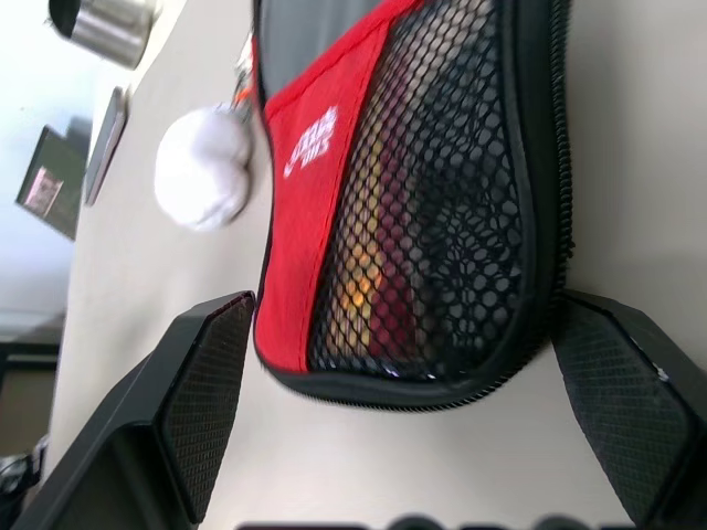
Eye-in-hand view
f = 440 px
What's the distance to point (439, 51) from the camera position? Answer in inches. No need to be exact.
4 inches
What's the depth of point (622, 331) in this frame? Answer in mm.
74 millimetres
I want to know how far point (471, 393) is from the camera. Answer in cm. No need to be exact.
9 centimetres
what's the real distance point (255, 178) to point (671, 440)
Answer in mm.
233 millimetres
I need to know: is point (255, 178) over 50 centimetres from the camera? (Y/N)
N
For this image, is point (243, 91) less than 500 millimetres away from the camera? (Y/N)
Y
